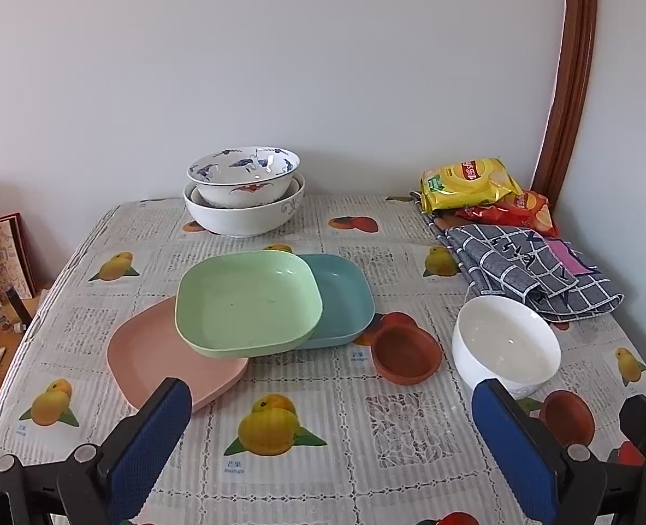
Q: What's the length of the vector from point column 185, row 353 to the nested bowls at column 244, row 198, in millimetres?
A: 234
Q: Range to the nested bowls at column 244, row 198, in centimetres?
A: 46.3
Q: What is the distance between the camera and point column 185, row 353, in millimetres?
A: 322
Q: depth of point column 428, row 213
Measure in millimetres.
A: 578
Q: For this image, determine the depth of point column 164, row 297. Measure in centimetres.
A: 39.5
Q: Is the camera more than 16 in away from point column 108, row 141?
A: yes
